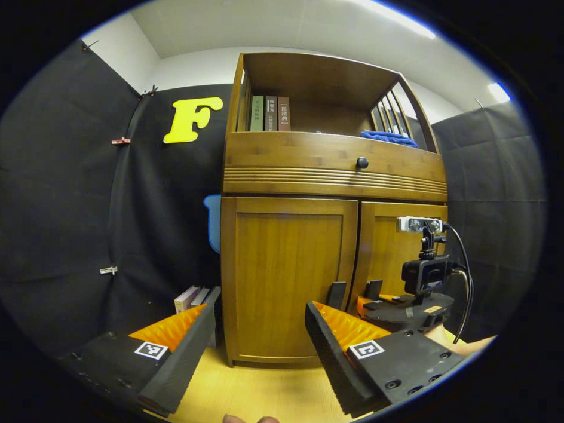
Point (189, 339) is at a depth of 0.078m.
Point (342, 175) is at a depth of 0.376m.
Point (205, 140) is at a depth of 0.798m.
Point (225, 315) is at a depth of 0.368m.
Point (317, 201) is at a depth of 0.375m.
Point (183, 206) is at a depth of 0.775m.
